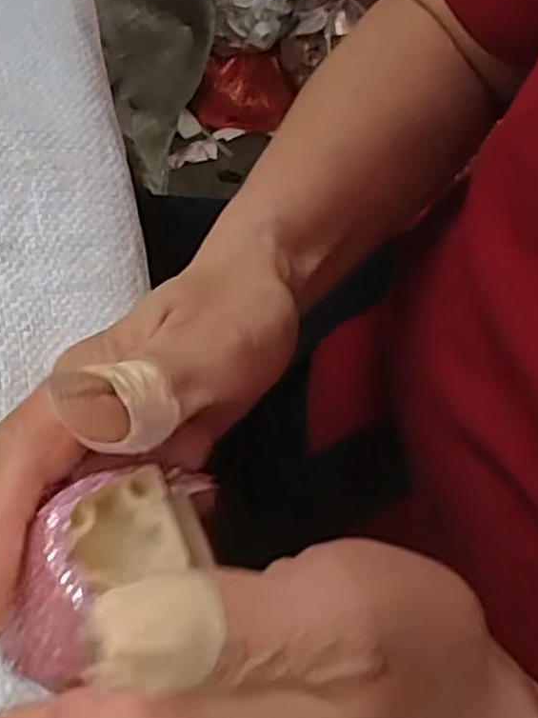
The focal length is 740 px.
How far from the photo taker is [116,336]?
19.1 centimetres

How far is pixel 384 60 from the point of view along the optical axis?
0.30 m

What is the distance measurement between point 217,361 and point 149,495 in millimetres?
36

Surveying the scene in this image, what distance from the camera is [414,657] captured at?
164mm

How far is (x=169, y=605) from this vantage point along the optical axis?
0.463ft

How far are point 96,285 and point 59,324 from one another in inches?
0.86

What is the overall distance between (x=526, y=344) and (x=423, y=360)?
0.06 metres

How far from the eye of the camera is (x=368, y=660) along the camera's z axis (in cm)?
15.7

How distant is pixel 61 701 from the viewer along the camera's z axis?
0.15 m

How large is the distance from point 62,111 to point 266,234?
12.7 centimetres

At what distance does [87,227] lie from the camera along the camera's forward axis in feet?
0.94

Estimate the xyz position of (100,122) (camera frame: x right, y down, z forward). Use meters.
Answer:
(-0.075, -0.106, 0.312)

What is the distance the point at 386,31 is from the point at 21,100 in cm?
16.0

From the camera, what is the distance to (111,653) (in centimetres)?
13.1

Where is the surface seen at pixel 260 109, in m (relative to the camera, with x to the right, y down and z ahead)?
(-0.015, -0.406, 1.170)

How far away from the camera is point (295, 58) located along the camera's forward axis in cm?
112.8

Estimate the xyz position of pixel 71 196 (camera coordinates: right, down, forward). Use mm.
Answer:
(-81, -67, 289)
